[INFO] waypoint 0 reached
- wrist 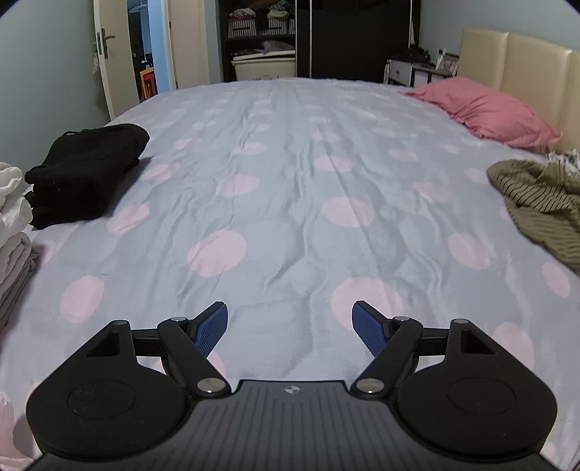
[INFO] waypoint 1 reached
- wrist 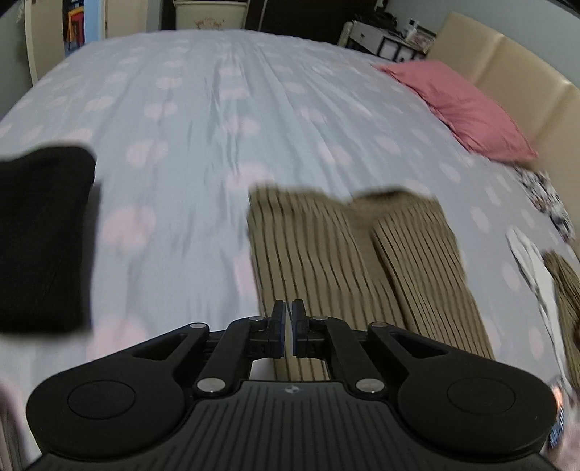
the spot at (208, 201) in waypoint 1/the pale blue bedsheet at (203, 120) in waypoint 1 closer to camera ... spot at (208, 201) in waypoint 1
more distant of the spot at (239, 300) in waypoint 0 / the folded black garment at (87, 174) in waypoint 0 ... folded black garment at (87, 174) in waypoint 0
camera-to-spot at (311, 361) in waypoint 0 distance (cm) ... 21.6
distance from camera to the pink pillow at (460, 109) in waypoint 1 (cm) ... 77.6
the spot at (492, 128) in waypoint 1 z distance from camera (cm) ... 71.4
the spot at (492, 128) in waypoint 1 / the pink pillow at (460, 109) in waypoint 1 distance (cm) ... 13.9
